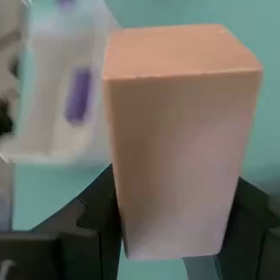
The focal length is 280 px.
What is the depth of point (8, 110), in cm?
44.2
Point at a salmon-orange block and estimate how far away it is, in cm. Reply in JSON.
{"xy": [179, 133], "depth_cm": 5.9}
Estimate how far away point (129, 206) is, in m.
0.072
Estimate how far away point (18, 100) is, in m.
0.467
